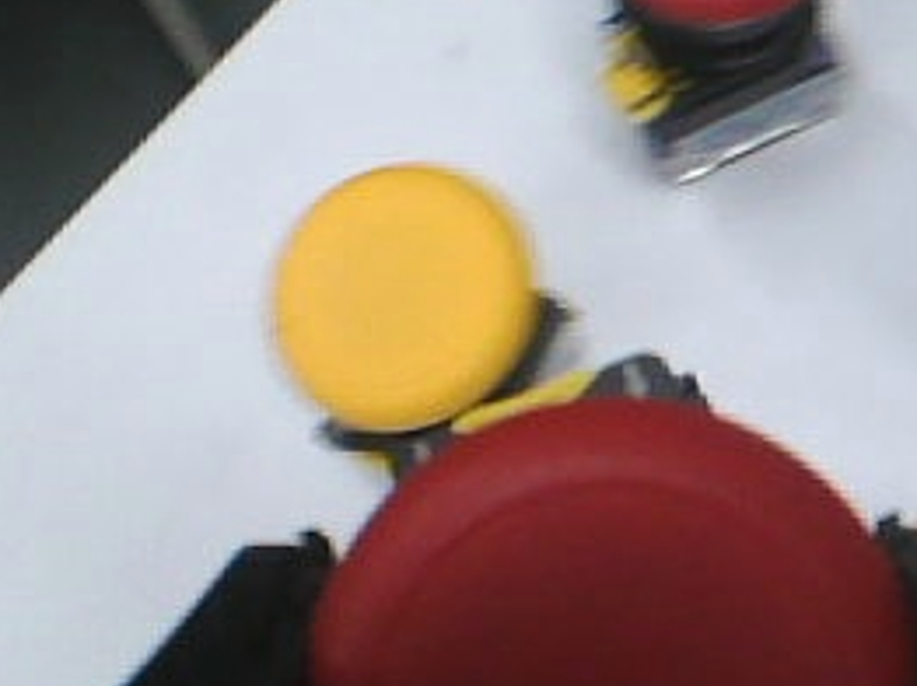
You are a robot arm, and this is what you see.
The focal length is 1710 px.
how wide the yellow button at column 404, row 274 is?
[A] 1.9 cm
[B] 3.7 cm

[B] 3.7 cm

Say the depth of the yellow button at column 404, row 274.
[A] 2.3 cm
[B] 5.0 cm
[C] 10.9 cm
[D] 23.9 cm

[D] 23.9 cm

